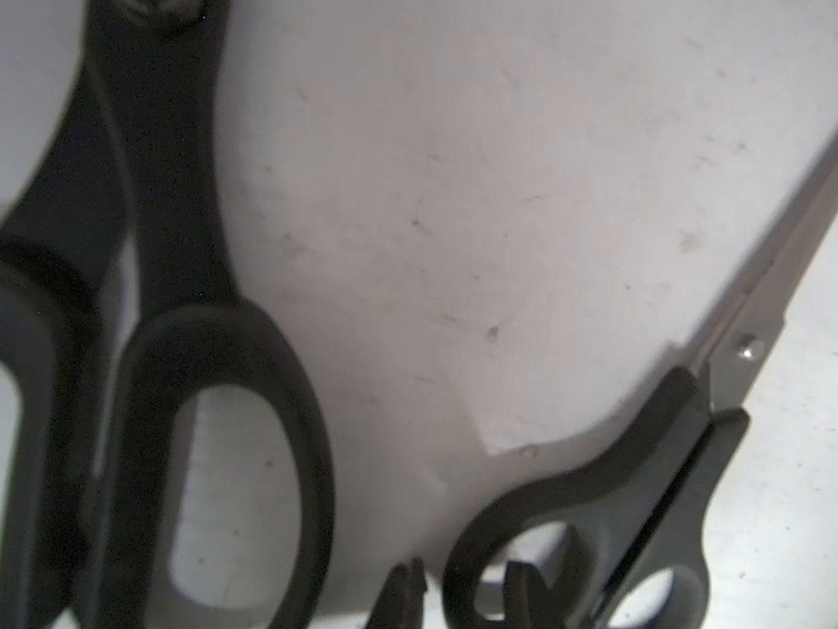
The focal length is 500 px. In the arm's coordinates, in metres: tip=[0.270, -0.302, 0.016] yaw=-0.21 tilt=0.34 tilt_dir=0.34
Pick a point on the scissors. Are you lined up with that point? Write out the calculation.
Scissors: at (5, 298)
Where the gripper would land: (467, 582)
Error right in the picture ≈ -0.060 m
Error up in the picture ≈ 0.058 m
Picture right, in the arm's axes = (cos(yaw), sin(yaw)) = (cos(-0.21), sin(-0.21)) = (0.978, -0.208)
Picture up, in the arm's axes = (-sin(yaw), cos(yaw)) = (0.208, 0.978)
Move = error right × picture right + error up × picture up = -0.060 × (0.978, -0.208) + 0.058 × (0.208, 0.978) = (-0.047, 0.069) m
Goal = tip + move = (0.270, -0.302) + (-0.047, 0.069) = (0.223, -0.233) m
Distance to move = √((-0.047)² + 0.069²) = 0.083 m
Lined up (within 0.02 m)? 0.083 ≥ 0.02, so no
